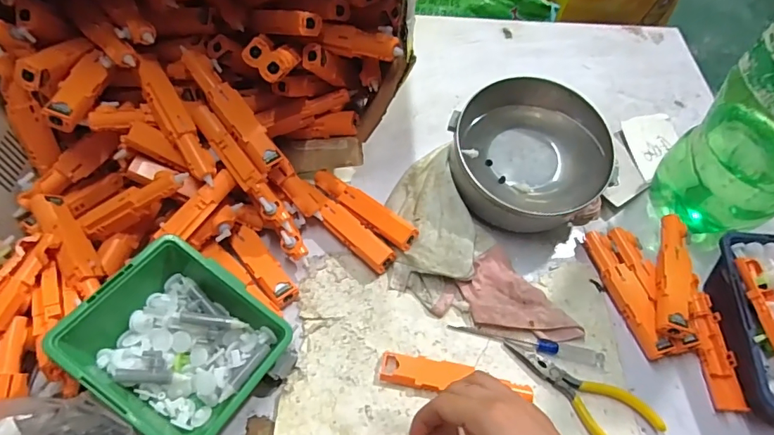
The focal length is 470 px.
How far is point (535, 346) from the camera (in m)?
0.396
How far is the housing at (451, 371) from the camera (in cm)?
37.1
